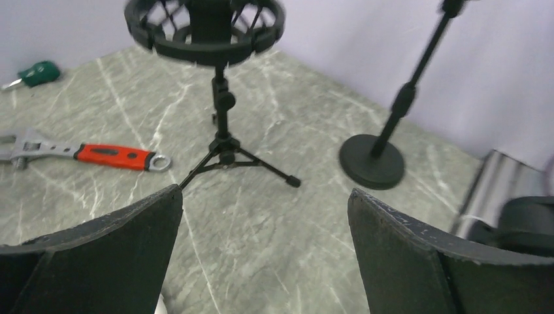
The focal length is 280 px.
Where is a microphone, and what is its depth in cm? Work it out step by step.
Location: (210, 12)
Endpoints: (190, 21), (231, 21)
Size in pixels = 231 − 190 = 41 px
Real size ≈ 3.5 cm
Distance = focal length × real size / size in pixels = 280 × 3.5 / 41 = 23.9 cm
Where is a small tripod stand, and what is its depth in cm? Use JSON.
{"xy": [224, 146], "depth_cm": 37.5}
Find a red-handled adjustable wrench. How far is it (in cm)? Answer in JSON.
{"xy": [33, 146], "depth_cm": 40.3}
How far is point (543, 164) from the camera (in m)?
0.486
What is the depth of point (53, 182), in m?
0.382
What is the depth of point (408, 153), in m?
0.495
